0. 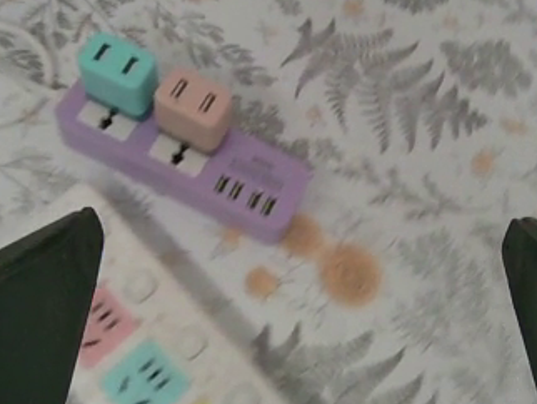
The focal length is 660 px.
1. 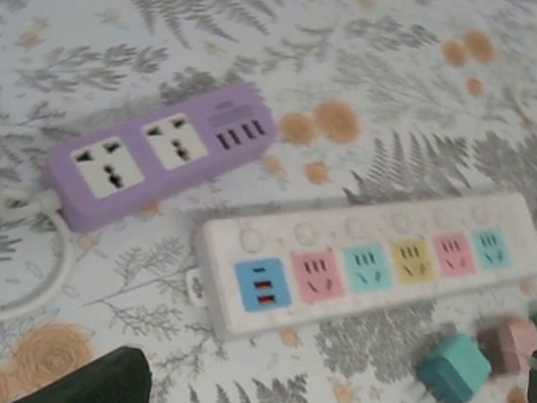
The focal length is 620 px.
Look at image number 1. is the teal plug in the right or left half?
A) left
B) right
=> B)
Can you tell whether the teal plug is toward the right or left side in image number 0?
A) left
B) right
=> A)
